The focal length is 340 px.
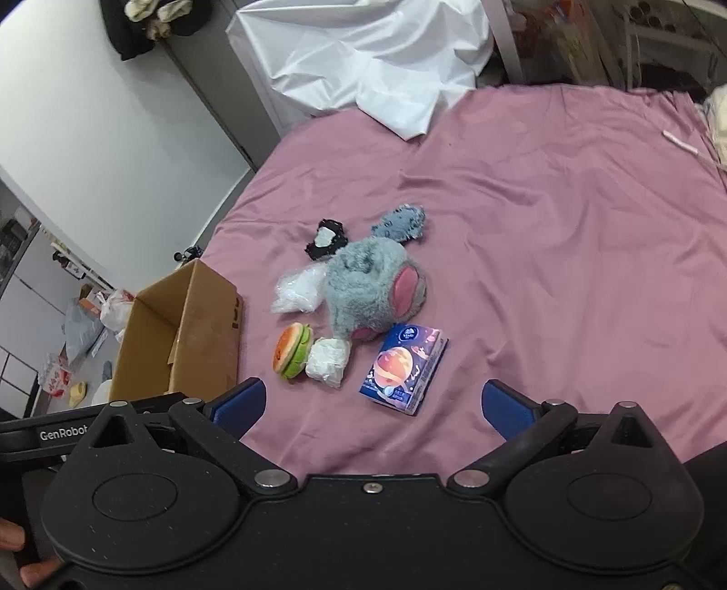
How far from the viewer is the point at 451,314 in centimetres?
29.3

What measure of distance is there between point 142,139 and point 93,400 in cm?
129.5

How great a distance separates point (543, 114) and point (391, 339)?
395mm

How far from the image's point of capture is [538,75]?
745mm

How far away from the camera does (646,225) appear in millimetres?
259

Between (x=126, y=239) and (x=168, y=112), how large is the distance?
611 mm

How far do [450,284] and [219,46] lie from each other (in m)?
1.435

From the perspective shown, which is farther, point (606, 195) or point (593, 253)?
point (606, 195)

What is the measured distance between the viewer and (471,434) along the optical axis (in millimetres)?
234

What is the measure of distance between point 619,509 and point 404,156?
49.4cm

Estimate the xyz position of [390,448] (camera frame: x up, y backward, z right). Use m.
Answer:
(-0.118, -0.251, 0.014)

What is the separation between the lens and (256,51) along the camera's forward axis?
0.606 metres

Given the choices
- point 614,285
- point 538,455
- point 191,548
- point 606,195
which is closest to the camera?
point 191,548

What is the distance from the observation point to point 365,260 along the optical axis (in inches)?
11.81

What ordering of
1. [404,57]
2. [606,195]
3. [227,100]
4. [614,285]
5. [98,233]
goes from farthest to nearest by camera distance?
[227,100]
[98,233]
[404,57]
[606,195]
[614,285]

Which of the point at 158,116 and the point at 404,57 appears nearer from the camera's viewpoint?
the point at 404,57

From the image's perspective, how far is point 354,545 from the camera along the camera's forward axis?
0.041m

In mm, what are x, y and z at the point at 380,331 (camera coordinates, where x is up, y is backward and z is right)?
(-29, -303, 7)

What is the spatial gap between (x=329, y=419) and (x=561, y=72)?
3.591 feet

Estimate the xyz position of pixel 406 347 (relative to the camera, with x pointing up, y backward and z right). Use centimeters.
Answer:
(-4.0, -27.2, 2.8)

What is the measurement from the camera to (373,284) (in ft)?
0.911

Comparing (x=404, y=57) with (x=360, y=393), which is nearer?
(x=360, y=393)

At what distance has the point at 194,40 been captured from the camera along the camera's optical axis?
989 mm
